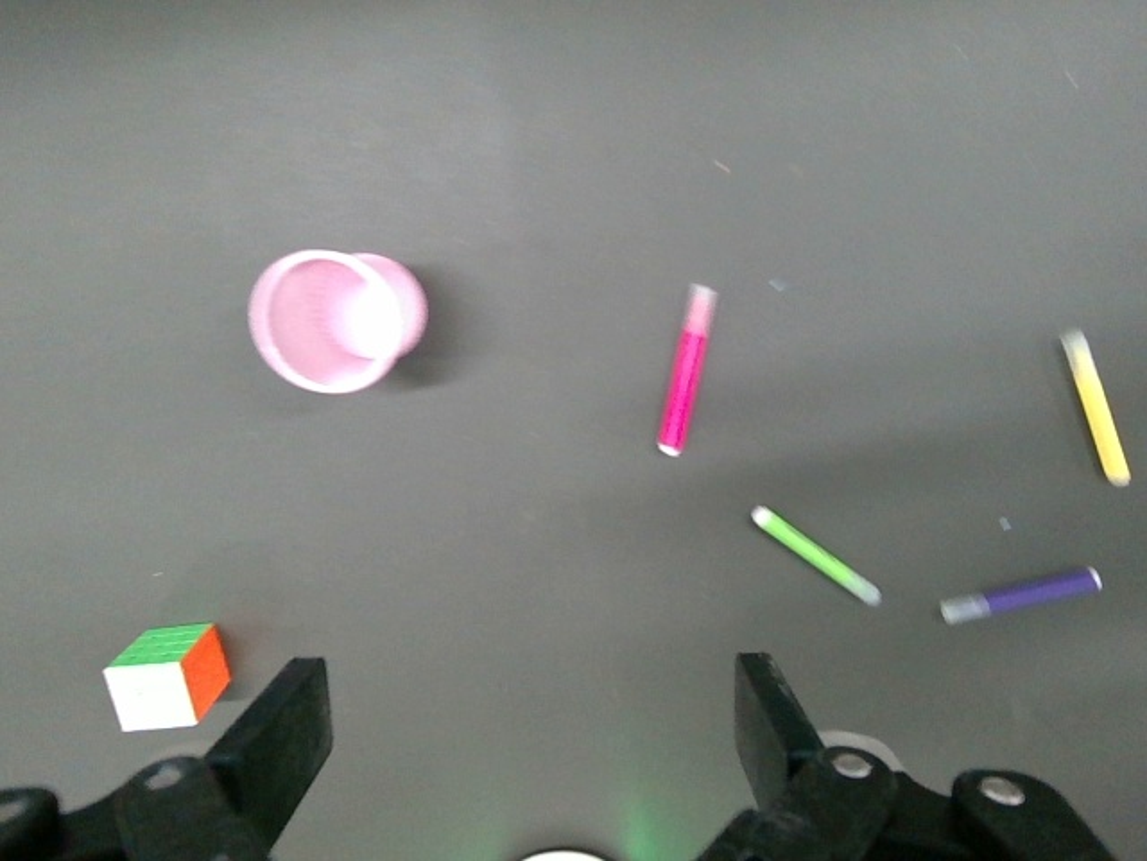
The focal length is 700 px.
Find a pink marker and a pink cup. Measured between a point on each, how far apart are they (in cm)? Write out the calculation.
Pink marker: at (703, 300), depth: about 53.1 cm
Pink cup: at (332, 314), depth: about 52.4 cm
Gap across the image: about 28.2 cm
Depth gap = 53.1 - 52.4 = 0.7 cm
Distance = sqrt(gap across the image^2 + depth gap^2) = sqrt(28.2^2 + 0.7^2) = 28.2 cm
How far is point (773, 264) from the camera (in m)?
0.53
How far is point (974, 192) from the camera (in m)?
0.51
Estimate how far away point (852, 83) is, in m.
0.49
